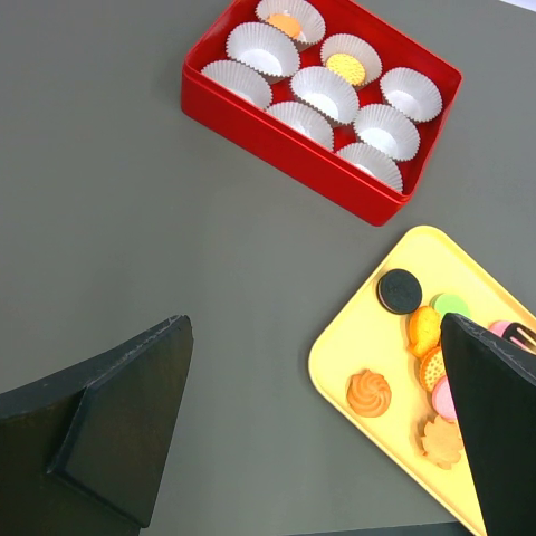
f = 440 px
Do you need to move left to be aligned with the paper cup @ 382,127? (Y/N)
N
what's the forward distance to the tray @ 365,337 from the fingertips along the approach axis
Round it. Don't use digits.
fourteen centimetres
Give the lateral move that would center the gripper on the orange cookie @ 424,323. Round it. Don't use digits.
ten centimetres right
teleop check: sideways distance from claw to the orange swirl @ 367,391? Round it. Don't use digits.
five centimetres right
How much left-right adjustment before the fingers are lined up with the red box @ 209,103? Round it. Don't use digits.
ten centimetres left
